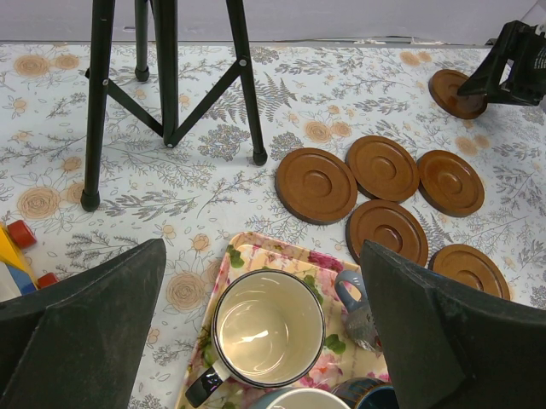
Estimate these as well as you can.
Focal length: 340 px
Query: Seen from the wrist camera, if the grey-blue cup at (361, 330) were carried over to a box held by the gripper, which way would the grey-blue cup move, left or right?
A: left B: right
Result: A: left
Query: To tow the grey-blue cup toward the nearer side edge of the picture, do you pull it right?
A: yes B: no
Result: A: yes
